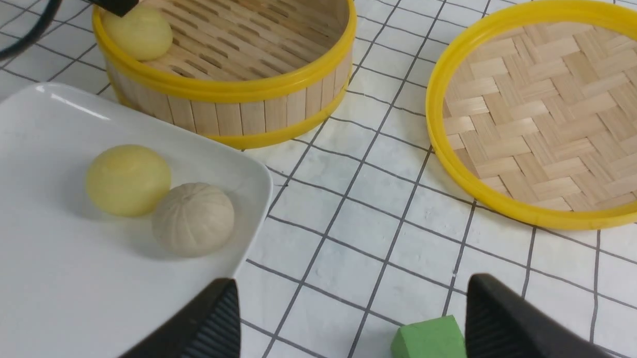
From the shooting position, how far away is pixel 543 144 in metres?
0.394

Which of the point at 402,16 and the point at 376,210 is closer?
the point at 376,210

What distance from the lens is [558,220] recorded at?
0.346 metres

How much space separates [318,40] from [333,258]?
0.729 feet

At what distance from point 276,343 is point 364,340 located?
0.184ft

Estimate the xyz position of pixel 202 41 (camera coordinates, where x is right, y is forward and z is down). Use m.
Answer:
(-0.108, 0.444, -0.127)

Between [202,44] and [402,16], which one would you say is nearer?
[202,44]

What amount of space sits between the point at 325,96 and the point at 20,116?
0.811ft

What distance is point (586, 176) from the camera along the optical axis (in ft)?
1.231

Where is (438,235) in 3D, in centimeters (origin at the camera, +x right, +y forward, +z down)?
(9.1, 35.2, 4.3)

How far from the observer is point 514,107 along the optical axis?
408mm

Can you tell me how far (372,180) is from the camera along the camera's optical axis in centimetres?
38.3

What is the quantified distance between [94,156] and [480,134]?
0.315m

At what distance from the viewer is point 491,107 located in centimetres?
40.8

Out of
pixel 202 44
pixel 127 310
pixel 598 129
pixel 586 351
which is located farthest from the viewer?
pixel 202 44

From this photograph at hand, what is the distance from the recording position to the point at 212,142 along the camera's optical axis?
36.9cm

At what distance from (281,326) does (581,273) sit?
0.721 feet

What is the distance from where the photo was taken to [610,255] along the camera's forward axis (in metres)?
0.349

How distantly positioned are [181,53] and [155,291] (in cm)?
22.3

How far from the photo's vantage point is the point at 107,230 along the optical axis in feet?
1.107

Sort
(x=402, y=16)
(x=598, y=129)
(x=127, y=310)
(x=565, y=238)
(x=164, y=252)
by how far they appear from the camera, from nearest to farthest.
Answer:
(x=127, y=310)
(x=164, y=252)
(x=565, y=238)
(x=598, y=129)
(x=402, y=16)

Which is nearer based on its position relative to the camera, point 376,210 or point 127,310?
point 127,310

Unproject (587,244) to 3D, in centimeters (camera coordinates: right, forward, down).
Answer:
(20.5, 35.4, 5.0)
